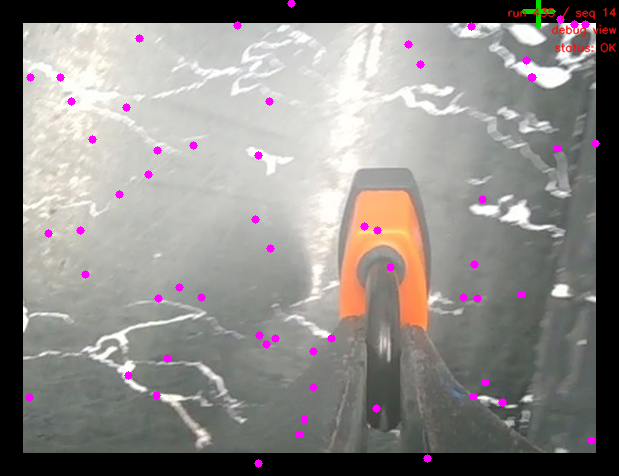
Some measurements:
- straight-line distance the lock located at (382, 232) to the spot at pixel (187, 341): 12 cm.
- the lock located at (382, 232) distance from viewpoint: 14 cm.
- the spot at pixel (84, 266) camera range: 24 cm.
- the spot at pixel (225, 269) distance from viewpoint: 25 cm.
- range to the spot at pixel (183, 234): 24 cm.
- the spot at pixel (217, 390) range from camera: 25 cm.
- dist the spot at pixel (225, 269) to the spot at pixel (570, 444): 17 cm.
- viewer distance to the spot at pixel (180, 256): 24 cm.
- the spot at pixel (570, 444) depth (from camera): 28 cm.
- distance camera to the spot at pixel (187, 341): 24 cm.
